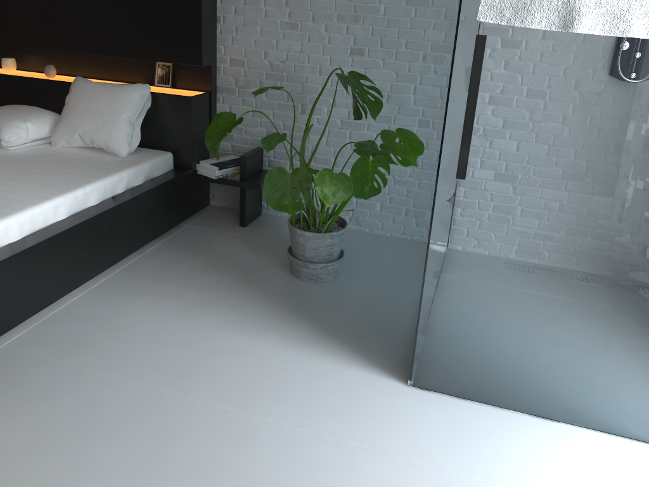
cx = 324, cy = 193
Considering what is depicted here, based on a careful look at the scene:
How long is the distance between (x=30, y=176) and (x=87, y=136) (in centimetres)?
48

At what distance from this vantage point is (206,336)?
7.58ft

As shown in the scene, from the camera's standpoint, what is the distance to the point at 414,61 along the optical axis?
3105 mm

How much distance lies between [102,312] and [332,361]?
1034 mm

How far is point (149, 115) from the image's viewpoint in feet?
11.1

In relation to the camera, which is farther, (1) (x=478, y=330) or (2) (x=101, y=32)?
(2) (x=101, y=32)

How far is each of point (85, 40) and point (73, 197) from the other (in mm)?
1362

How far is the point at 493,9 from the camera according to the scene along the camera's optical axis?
162 cm

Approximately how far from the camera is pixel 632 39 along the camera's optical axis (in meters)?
1.55

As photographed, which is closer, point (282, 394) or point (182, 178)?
point (282, 394)

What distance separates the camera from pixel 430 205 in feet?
10.9

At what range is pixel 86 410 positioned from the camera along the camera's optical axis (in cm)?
186

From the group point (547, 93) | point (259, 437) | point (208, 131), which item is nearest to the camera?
point (547, 93)

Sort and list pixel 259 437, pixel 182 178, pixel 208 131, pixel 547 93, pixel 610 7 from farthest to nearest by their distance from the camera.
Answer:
1. pixel 182 178
2. pixel 208 131
3. pixel 259 437
4. pixel 547 93
5. pixel 610 7

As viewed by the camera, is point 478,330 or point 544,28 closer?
point 544,28

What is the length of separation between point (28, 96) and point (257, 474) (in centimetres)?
297

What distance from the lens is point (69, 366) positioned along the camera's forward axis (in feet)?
6.79

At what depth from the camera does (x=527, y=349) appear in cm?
190

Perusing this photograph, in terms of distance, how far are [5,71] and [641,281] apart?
3.83m

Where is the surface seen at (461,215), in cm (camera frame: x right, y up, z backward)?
(45, -7, -184)

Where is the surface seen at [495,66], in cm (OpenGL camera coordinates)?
(51, 38, -167)

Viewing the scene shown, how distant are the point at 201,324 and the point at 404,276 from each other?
110 cm

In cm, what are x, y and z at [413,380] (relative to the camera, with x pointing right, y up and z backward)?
(33, -69, -207)
